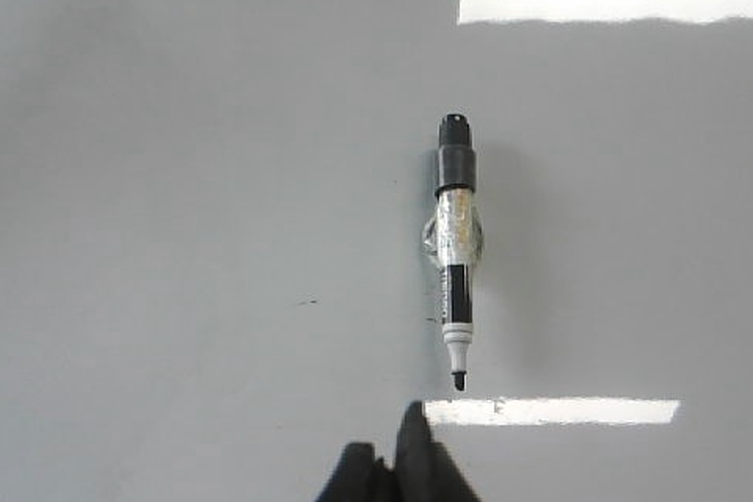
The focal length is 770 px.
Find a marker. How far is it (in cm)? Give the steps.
Location: (454, 239)
Edges: (453, 115), (453, 383)
Size in pixels = 383 - 115 = 268 px
Real size ≈ 13.0 cm
Distance from the camera = focal length · real size / size in pixels = 770 · 13.0 / 268 = 37.4 cm
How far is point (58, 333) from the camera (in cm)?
37.4
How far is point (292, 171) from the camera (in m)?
0.392
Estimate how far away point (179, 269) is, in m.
0.381
